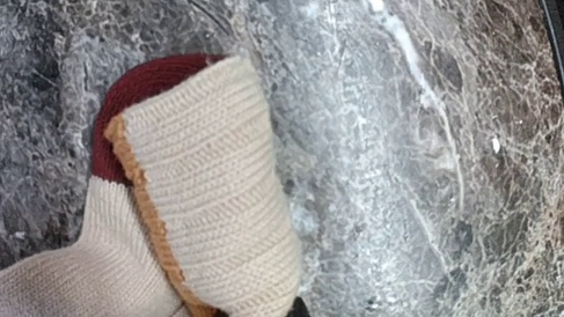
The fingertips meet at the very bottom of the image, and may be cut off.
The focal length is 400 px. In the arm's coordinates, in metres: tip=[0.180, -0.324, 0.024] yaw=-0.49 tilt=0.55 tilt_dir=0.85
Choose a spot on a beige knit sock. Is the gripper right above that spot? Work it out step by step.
Beige knit sock: pixel (195, 144)
Where the gripper would land: (263, 315)
Gap right in the picture ≈ -0.015 m
Gap up in the picture ≈ 0.044 m
Picture right, in the arm's axes = (cos(yaw), sin(yaw)) = (cos(-0.49), sin(-0.49)) = (0.882, -0.471)
Picture up, in the arm's axes = (-sin(yaw), cos(yaw)) = (0.471, 0.882)
Move = gap right · picture right + gap up · picture up = -0.015 · (0.882, -0.471) + 0.044 · (0.471, 0.882) = (0.007, 0.046) m
New position = tip + move = (0.180, -0.324) + (0.007, 0.046) = (0.187, -0.278) m
Distance to move = √(0.007² + 0.046²) = 0.047 m
Lined up (within 0.02 m)? 0.047 ≥ 0.02, so no
